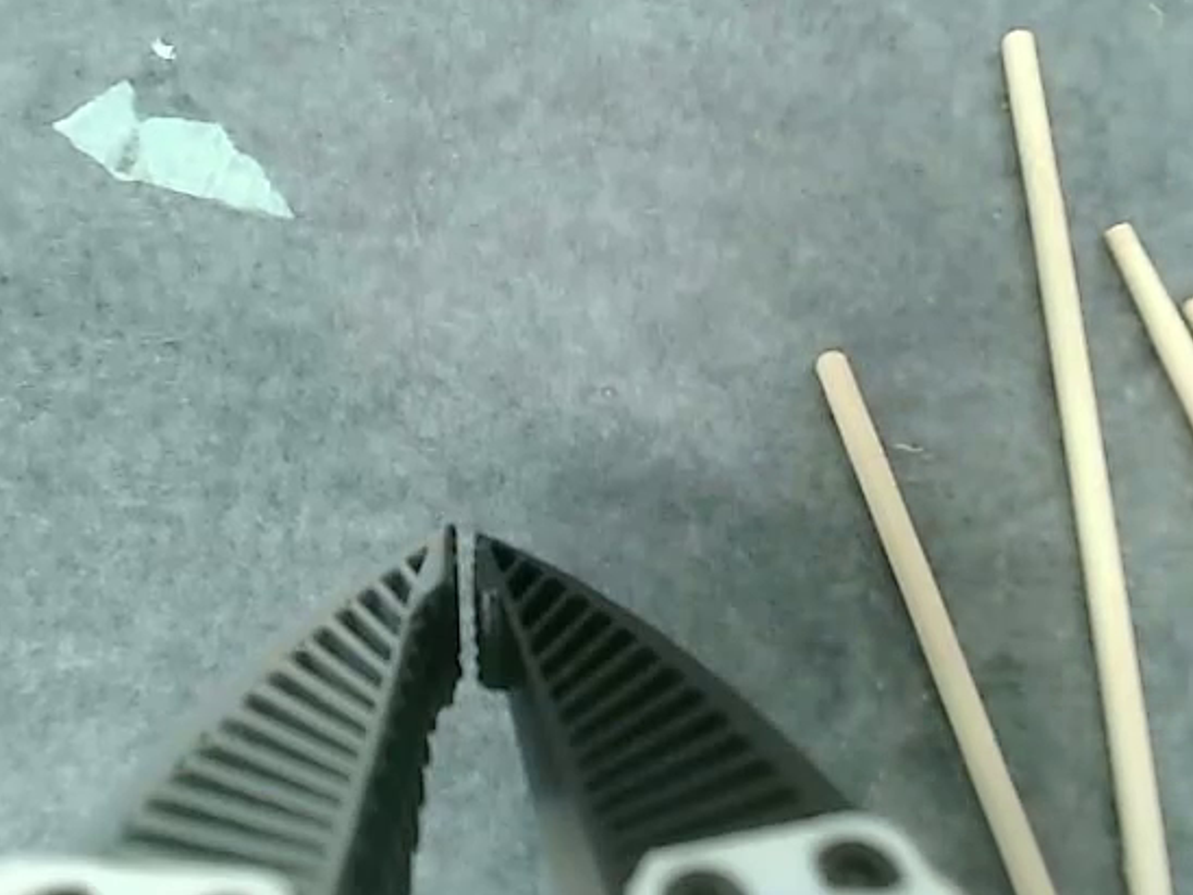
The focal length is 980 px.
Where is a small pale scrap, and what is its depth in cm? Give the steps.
Position in the image: (173, 151)
Opposite edges: (78, 108), (290, 209)
Span in the image = sqrt((290 - 78)^2 + (209 - 108)^2) = 235 px
True span: about 4.0 cm
Depth = focal length * true span / span in the image = 980 * 4.0 / 235 = 16.7 cm
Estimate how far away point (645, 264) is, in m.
0.17
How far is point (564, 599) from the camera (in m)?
0.11
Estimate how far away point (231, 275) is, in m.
0.16
